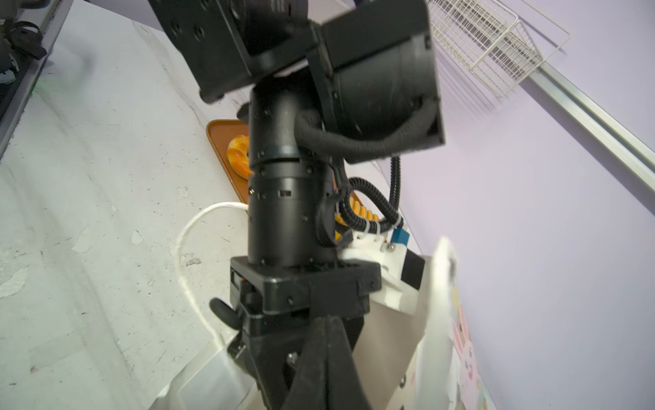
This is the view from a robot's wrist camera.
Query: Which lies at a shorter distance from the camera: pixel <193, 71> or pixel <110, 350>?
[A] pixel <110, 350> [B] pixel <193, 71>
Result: [B] pixel <193, 71>
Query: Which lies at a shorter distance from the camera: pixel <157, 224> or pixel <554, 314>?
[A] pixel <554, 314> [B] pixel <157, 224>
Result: [B] pixel <157, 224>
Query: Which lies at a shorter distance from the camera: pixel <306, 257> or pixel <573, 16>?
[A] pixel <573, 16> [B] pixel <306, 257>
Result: [B] pixel <306, 257>
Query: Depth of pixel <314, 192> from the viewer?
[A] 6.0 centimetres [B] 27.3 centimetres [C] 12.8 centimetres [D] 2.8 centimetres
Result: [C] 12.8 centimetres
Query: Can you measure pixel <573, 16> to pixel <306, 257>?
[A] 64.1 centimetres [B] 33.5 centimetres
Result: [A] 64.1 centimetres
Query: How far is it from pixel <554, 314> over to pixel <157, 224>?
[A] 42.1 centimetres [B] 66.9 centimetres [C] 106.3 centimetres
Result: [B] 66.9 centimetres
